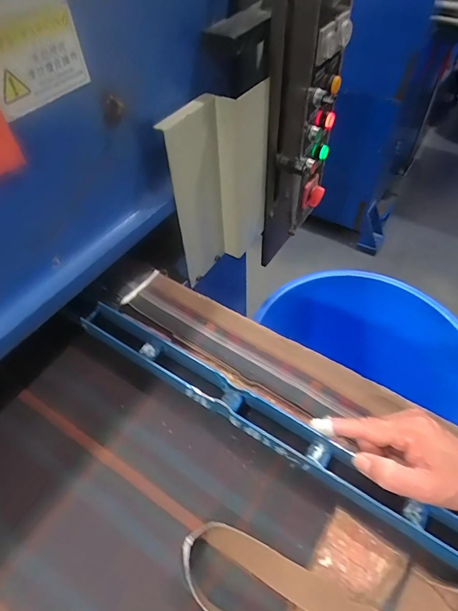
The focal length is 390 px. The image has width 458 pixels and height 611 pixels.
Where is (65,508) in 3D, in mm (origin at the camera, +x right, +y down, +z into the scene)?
(-153, 188, 372)

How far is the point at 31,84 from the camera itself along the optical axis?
302 mm

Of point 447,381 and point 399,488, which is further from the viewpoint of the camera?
point 447,381

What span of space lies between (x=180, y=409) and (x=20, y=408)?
0.580 ft

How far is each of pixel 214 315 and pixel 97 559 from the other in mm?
279

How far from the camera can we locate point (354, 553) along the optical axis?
1.177ft

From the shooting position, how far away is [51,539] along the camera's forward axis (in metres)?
0.355

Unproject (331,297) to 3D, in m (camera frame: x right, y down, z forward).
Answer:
(0.295, -0.026, 1.110)

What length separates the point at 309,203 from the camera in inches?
31.85

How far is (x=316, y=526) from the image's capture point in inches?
14.40

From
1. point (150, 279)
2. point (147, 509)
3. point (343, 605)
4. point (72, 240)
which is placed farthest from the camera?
point (150, 279)

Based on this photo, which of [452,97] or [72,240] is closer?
[72,240]

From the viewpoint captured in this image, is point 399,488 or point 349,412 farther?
point 349,412

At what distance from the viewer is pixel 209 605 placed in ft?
1.072

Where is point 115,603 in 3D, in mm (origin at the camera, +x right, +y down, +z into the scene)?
(-93, 244, 330)

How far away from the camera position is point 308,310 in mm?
1161

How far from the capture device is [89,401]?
436 mm

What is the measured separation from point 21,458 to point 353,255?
1.741 m

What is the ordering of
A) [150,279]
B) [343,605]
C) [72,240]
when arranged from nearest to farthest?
[343,605], [72,240], [150,279]

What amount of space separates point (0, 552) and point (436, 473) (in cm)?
38.3

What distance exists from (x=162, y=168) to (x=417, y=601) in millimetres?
490

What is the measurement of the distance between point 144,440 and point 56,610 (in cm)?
14.5

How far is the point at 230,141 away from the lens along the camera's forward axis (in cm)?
51.4
